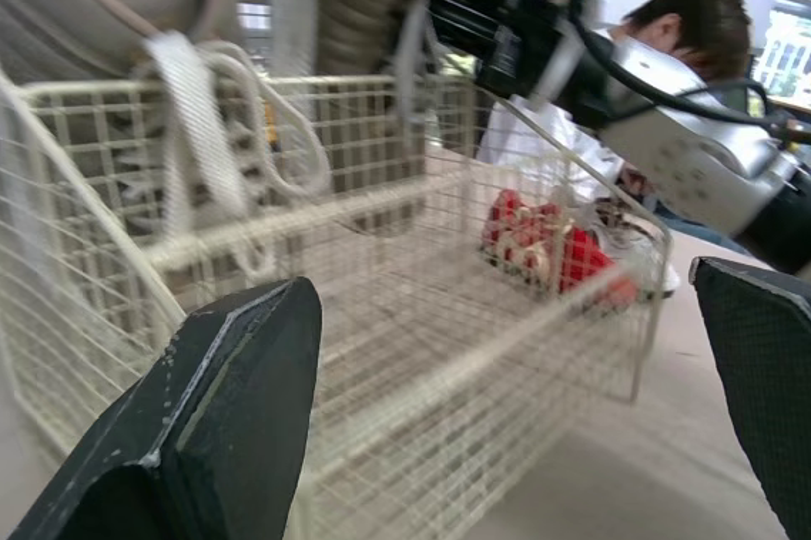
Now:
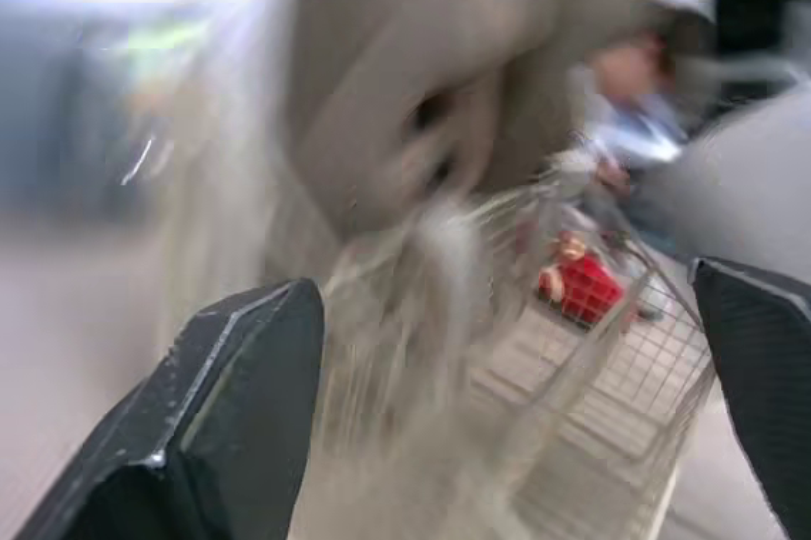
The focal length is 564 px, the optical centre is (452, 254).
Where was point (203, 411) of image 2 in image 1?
on the gripper
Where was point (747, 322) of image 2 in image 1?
on the gripper
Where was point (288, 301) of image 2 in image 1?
on the gripper
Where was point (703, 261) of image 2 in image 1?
on the gripper
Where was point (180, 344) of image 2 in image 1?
on the gripper
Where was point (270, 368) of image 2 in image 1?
on the gripper
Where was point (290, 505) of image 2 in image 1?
on the gripper
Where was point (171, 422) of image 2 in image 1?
on the gripper
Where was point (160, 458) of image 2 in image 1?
on the gripper
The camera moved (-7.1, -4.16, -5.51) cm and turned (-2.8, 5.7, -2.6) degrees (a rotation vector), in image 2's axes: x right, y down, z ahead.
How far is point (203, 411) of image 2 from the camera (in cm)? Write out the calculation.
Match in image 1: it moves with the camera, so can't triangulate
Depth ≈ 5.8 cm
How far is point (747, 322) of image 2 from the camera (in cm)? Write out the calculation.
Match in image 1: it moves with the camera, so can't triangulate
Depth ≈ 8.2 cm
